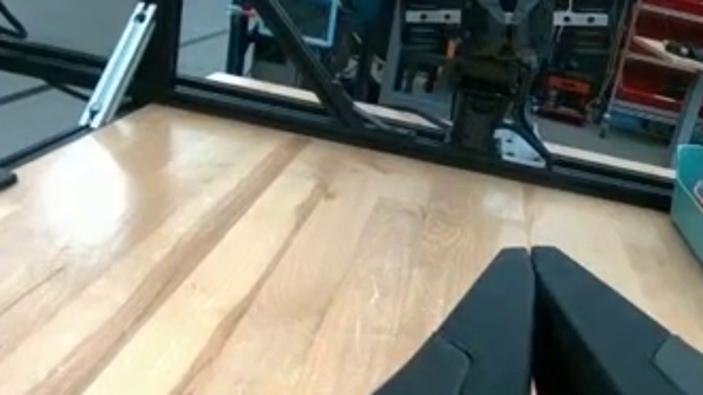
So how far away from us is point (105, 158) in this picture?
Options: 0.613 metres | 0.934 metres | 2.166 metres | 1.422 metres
0.613 metres

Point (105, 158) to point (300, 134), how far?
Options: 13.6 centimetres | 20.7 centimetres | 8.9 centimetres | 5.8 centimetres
20.7 centimetres

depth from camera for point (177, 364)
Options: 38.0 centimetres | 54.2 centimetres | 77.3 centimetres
38.0 centimetres

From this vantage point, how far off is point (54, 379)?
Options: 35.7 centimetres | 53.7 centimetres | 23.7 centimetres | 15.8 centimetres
35.7 centimetres

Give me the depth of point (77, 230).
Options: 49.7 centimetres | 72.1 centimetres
49.7 centimetres

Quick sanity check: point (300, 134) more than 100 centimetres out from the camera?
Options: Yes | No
No

